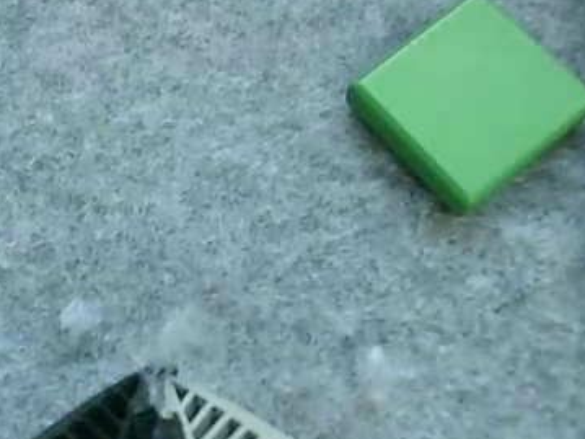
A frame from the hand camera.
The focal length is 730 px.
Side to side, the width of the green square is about 3.6 cm.
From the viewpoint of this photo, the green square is 14.7 cm away.
